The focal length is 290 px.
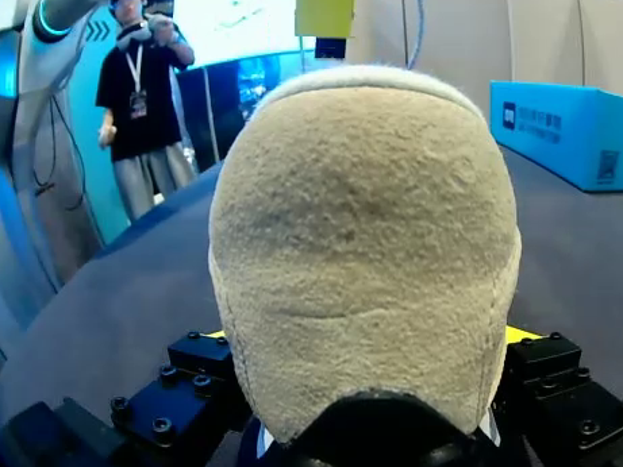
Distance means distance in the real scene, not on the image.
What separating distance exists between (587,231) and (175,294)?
1.210ft

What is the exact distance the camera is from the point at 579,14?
2.767ft

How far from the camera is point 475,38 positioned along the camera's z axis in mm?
1199

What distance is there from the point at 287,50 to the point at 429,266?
184.9 cm

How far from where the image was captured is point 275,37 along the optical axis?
4.739ft

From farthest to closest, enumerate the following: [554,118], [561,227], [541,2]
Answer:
[541,2] → [554,118] → [561,227]

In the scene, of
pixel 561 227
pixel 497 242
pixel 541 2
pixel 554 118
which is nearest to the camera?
pixel 497 242

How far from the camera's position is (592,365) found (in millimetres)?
78

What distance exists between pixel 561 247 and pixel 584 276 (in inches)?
1.63

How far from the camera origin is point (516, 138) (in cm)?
41.1

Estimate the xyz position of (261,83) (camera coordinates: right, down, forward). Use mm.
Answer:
(-439, -1140, 1968)

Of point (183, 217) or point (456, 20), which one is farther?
point (456, 20)

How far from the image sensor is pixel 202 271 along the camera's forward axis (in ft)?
0.760

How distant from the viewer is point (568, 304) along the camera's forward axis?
119 millimetres

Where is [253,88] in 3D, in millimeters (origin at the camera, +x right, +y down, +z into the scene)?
(-502, -1101, 1984)

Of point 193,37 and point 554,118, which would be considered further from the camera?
point 193,37

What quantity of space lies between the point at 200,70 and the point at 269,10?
574 mm

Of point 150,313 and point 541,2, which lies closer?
point 150,313

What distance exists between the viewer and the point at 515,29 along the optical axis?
103.8 centimetres

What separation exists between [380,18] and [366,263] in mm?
1972

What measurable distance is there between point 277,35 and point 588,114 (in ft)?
5.690

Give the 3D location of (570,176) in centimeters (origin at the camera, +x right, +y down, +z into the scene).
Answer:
(34.9, -7.7, 26.2)

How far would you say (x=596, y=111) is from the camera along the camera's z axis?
0.185 metres
